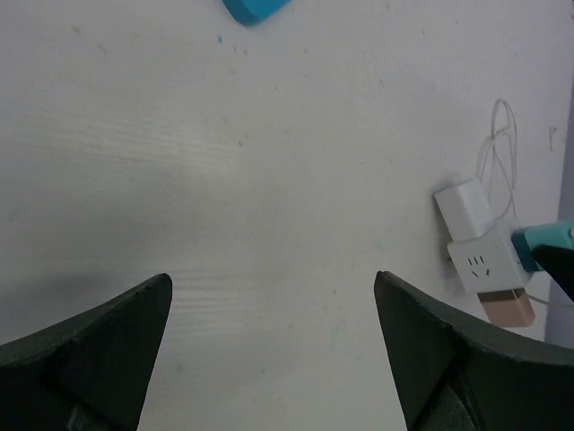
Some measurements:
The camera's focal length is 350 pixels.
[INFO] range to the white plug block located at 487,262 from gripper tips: 30.0 cm
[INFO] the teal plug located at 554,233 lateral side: right
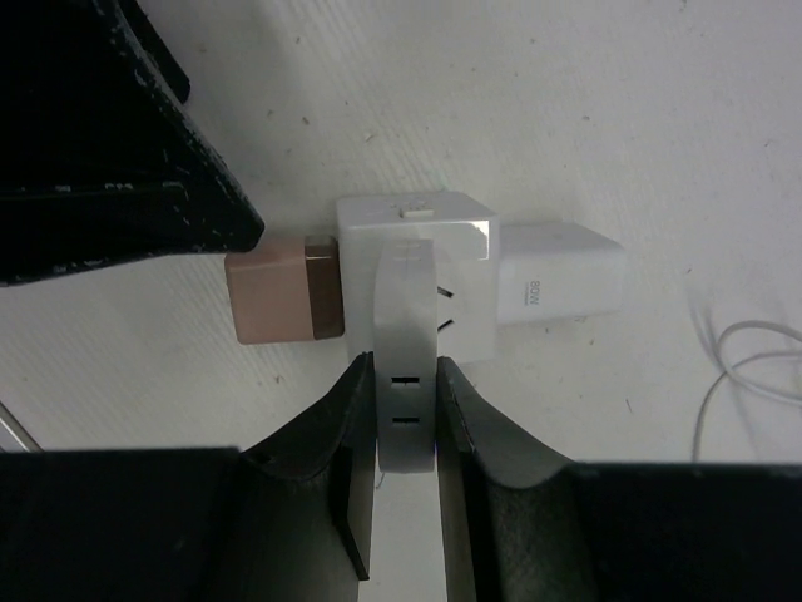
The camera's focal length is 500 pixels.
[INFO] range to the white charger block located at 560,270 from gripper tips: 8.5 cm
